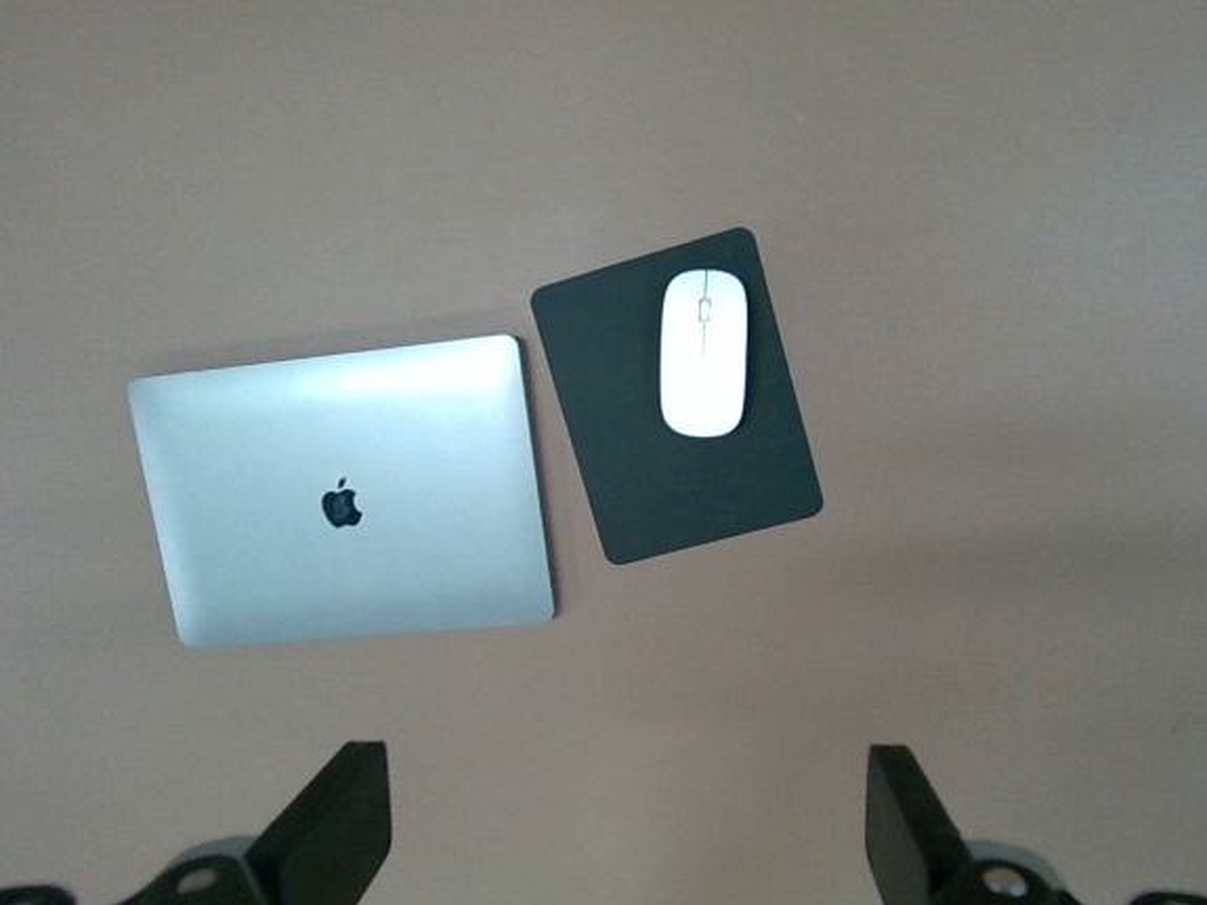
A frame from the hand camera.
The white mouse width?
Around 0.057 m

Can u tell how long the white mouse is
Around 0.115 m

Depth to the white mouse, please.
Around 0.558 m

